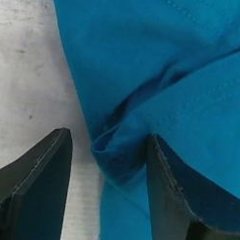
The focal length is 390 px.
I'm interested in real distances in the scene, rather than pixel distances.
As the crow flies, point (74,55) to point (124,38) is 1.9 cm.
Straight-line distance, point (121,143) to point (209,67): 4.6 cm.
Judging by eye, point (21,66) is 13.8 cm from the camera.
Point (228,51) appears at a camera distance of 14.9 cm.
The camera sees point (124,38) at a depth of 13.8 cm.
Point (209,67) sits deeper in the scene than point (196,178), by 5.2 cm.
